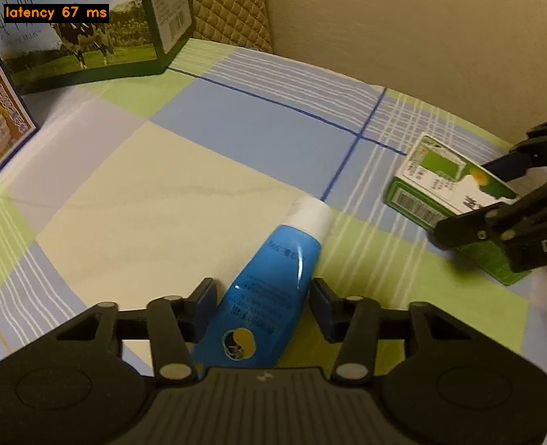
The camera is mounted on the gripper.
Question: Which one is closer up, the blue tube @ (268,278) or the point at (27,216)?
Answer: The blue tube @ (268,278).

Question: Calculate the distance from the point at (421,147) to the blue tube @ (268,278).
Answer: It's about 13.3 cm.

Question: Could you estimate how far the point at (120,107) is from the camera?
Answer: 25.8 cm.

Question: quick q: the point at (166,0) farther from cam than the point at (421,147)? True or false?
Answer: true

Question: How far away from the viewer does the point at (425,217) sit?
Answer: Depth: 17.6 cm.

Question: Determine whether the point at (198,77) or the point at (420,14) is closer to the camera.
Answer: The point at (198,77) is nearer the lens.

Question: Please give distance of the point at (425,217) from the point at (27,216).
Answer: It's about 30.7 cm.

